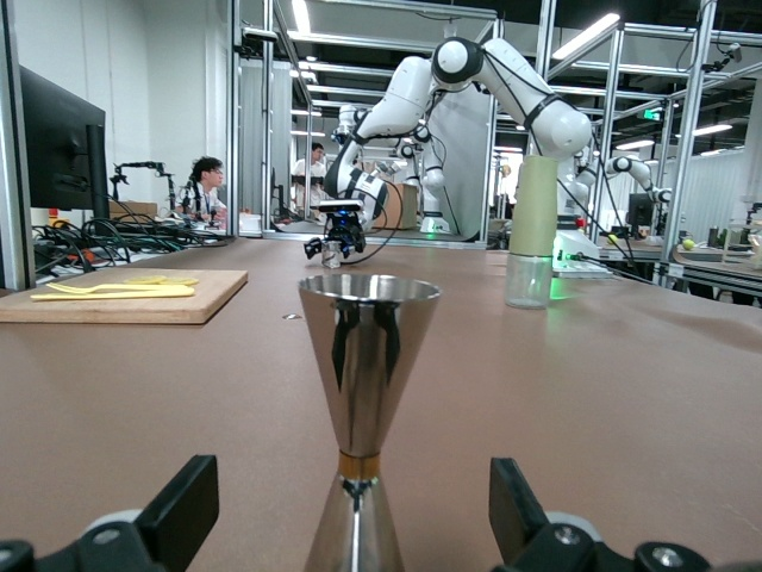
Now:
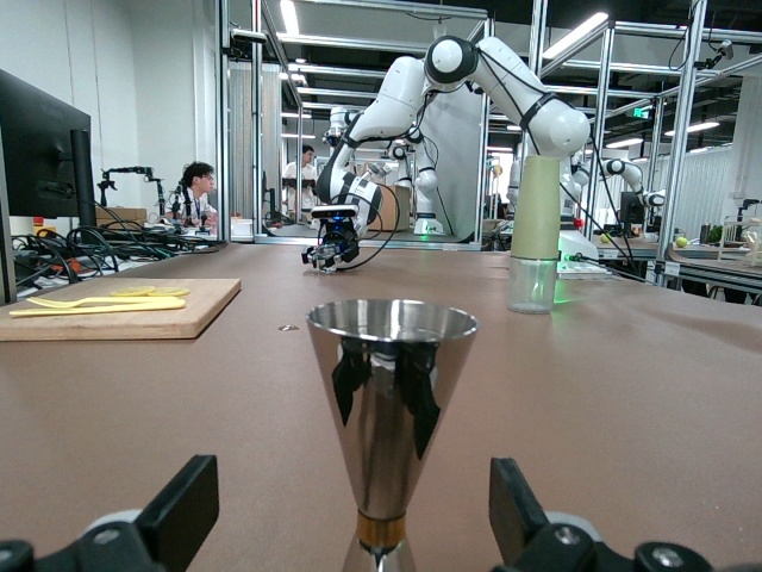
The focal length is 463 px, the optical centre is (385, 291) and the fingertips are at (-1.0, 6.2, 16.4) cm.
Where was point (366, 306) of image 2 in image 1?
[349, 279]
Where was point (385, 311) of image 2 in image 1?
[365, 283]
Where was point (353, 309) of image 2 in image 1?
[337, 280]
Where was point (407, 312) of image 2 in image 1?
[384, 284]
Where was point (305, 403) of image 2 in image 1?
[304, 382]
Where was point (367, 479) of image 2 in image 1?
[351, 421]
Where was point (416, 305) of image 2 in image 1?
[391, 280]
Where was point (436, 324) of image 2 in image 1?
[407, 292]
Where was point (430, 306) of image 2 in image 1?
[403, 280]
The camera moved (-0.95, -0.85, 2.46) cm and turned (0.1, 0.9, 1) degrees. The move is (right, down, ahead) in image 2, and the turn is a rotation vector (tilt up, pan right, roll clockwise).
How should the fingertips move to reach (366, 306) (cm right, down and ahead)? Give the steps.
Match in image 1: (349, 279)
Lens distortion: small
Without the rotation = (349, 279) rotated by (-0.1, -0.9, -1) degrees = (341, 280)
Shift in y = 280 - 306 = -26 px
Pixels from centre = 280 - 291 = -11 px
Depth = (focal length * move down - pixels from centre * move ahead) / shift = (463 * (-0.85) - (-11) * 2.46) / (-26) = (-393.55 - (-27.06)) / (-26) = -366.49 / (-26) = 14.1 cm
Right of the camera = (x - centre x) * depth / focal length = (366 - 385) * 14.1 / 463 = -0.6 cm
Down from the camera = (y - centre y) * depth / focal length = (306 - 291) * 14.1 / 463 = 0.5 cm
Offset = (right, down, depth) - fingertips = (-0.6, 0.5, 14.1) - (-1.0, 6.2, 16.4) = (0.4, -5.7, -2.3) cm
Between the fingers? no
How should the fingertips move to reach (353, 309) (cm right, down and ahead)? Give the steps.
Match in image 1: (337, 280)
Lens distortion: small
Without the rotation = (337, 280) rotated by (-0.1, -0.9, -1) degrees = (329, 282)
Shift in y = 282 - 309 = -27 px
Pixels from centre = 282 - 291 = -9 px
Depth = (focal length * move down - pixels from centre * move ahead) / shift = (463 * (-0.85) - (-9) * 2.46) / (-27) = (-393.55 - (-22.14)) / (-27) = -371.41 / (-27) = 13.8 cm
Right of the camera = (x - centre x) * depth / focal length = (353 - 385) * 13.8 / 463 = -1.0 cm
Down from the camera = (y - centre y) * depth / focal length = (309 - 291) * 13.8 / 463 = 0.5 cm
Offset = (right, down, depth) - fingertips = (-1.0, 0.5, 13.8) - (-1.0, 6.2, 16.4) = (0.0, -5.7, -2.6) cm
Between the fingers? no
